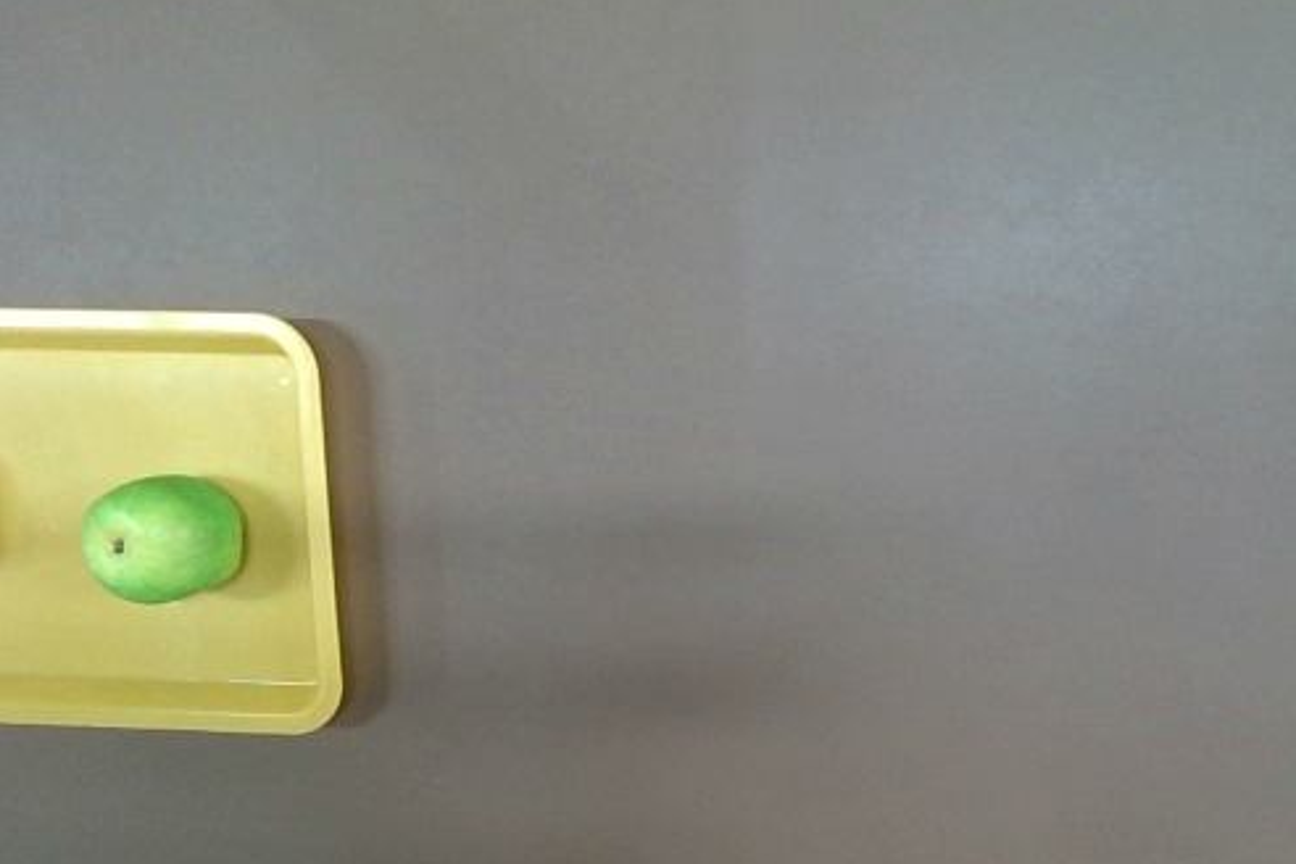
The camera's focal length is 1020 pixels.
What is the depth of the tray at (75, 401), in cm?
65.8
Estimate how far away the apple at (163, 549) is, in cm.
61.5
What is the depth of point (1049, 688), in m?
0.65
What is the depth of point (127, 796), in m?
0.71
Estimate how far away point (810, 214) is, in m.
0.59
